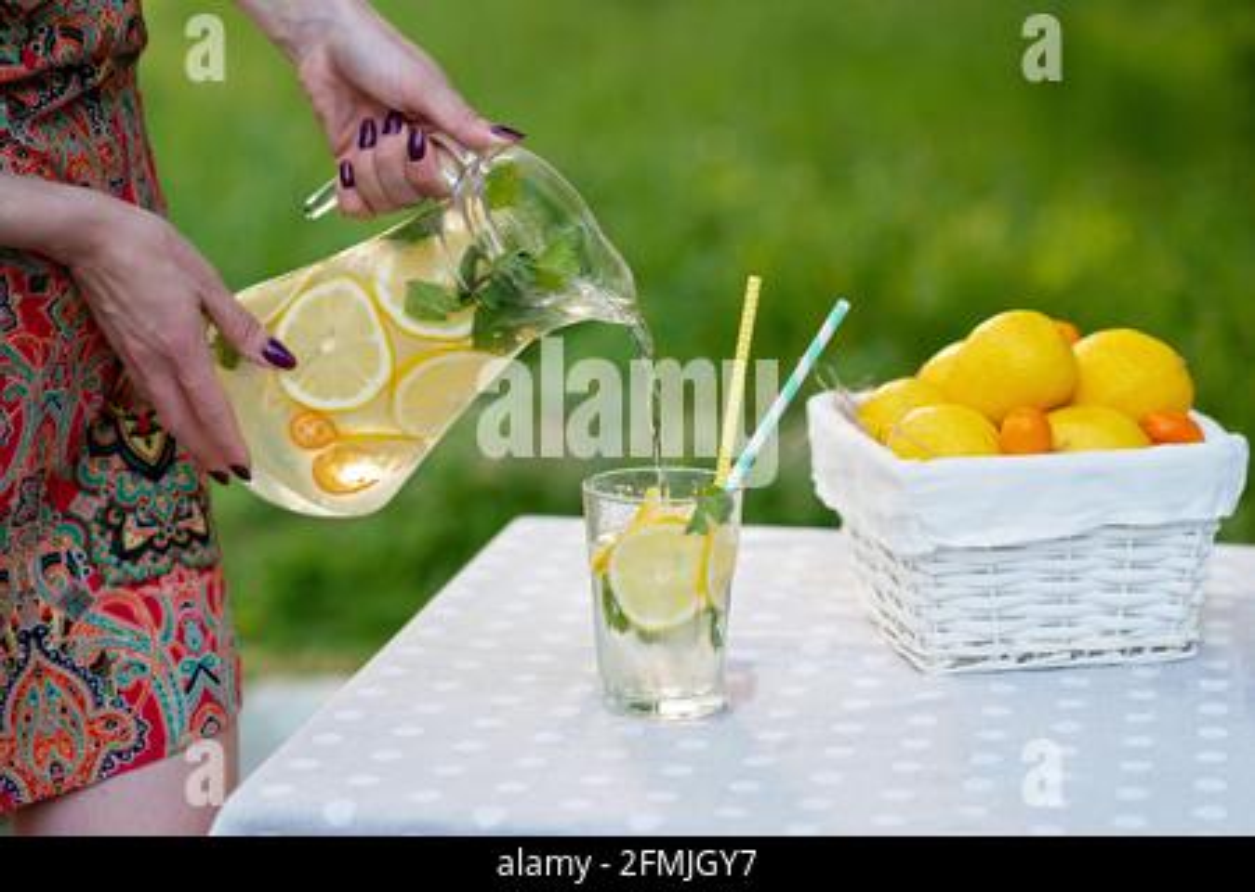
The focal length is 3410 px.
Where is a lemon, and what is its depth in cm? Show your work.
Pixel: (336, 347)
Edge pixels: (330, 280), (341, 411)
Size in pixels = sqrt((341 - 330)**2 + (411 - 280)**2) = 131 px
Real size ~ 6.8 cm
Distance = focal length * real size / size in pixels = 3410 * 6.8 / 131 = 177.0 cm
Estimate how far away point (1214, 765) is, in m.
1.613
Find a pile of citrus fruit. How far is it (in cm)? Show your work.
Pixel: (1036, 394)
Edge pixels: (860, 405), (1192, 383)
Size in pixels = sqrt((1192 - 860)**2 + (405 - 383)**2) = 333 px
Real size ~ 17.4 cm
Distance = focal length * real size / size in pixels = 3410 * 17.4 / 333 = 178.2 cm
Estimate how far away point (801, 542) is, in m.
2.029
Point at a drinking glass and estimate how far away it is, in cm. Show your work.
Pixel: (662, 586)
Edge pixels: (656, 469), (667, 717)
Size in pixels = sqrt((667 - 656)**2 + (717 - 469)**2) = 248 px
Real size ~ 12.2 cm
Distance = focal length * real size / size in pixels = 3410 * 12.2 / 248 = 167.8 cm
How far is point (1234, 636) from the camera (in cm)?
181.6
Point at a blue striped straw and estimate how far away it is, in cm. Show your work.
Pixel: (787, 394)
Edge pixels: (729, 491), (846, 302)
Size in pixels = sqrt((846 - 729)**2 + (491 - 302)**2) = 222 px
Real size ~ 11.1 cm
Distance = focal length * real size / size in pixels = 3410 * 11.1 / 222 = 170.5 cm
